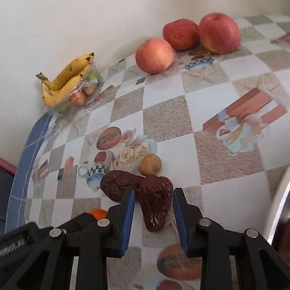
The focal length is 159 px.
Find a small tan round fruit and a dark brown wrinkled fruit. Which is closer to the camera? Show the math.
Small tan round fruit: at (149, 165), depth ~ 16.5 cm
Dark brown wrinkled fruit: at (155, 203), depth ~ 13.6 cm
Compare the depths: 13.6 < 16.5
Closer: dark brown wrinkled fruit
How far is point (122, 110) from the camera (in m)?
0.258
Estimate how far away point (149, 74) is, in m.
0.282
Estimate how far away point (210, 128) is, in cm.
16.8
